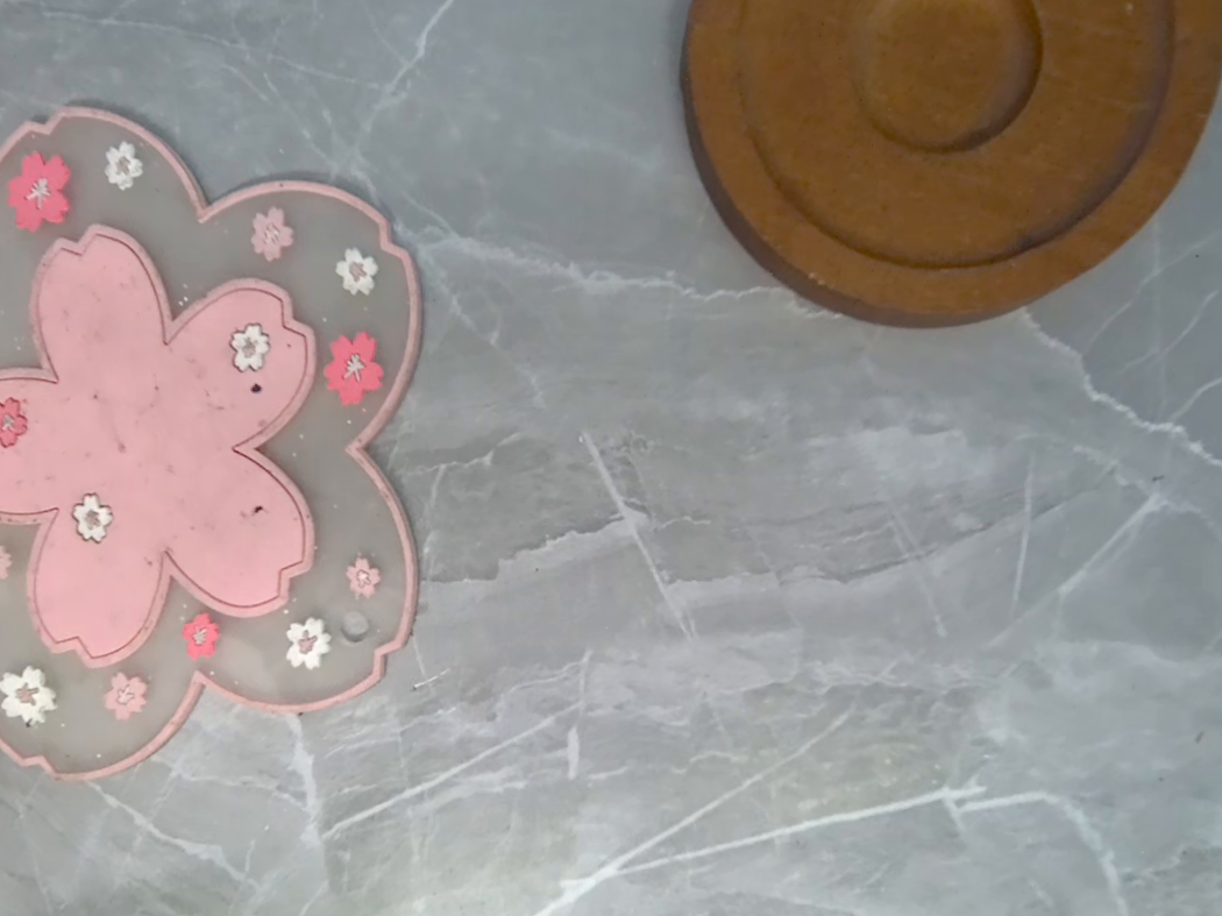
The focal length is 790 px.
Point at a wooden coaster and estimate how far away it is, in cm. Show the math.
Location: (957, 56)
Opposite edges: (684, 101), (1213, 101)
Span in pixels = 1213 - 684 = 529 px
Real span ≈ 10.9 cm
Distance = focal length * real span / span in pixels = 790 * 10.9 / 529 = 16.3 cm
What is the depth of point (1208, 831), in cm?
17.5
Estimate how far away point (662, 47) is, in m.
0.18
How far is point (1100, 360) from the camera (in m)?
0.18
